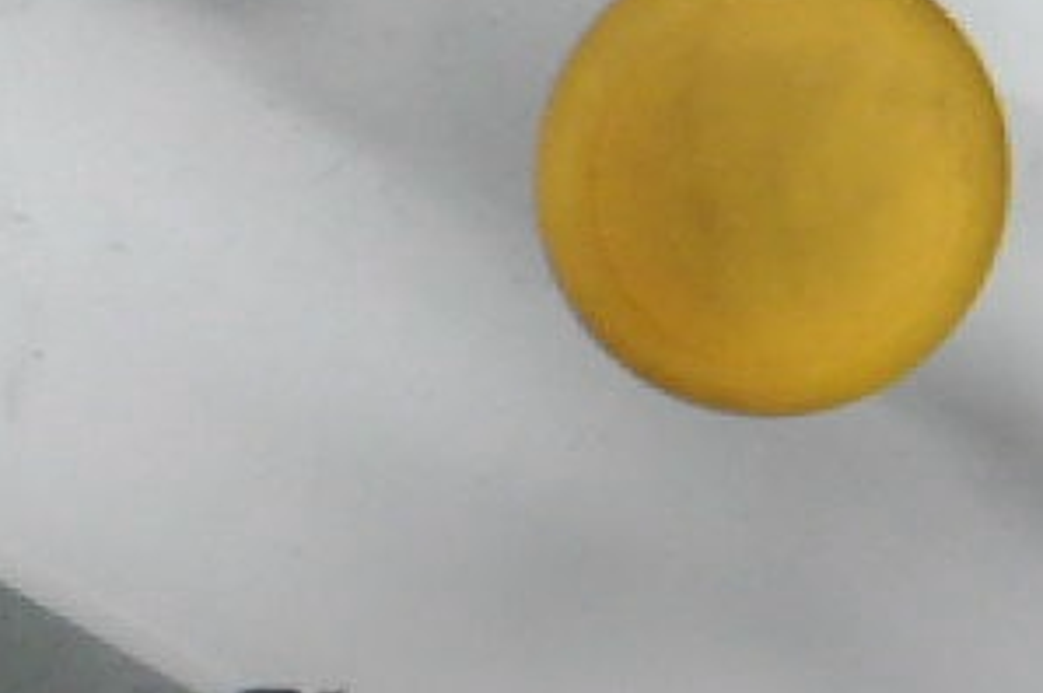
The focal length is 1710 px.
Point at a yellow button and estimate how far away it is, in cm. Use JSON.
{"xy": [775, 127], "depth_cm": 13.4}
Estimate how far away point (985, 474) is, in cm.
21.9
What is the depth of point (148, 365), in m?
0.214
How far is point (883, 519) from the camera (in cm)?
22.0
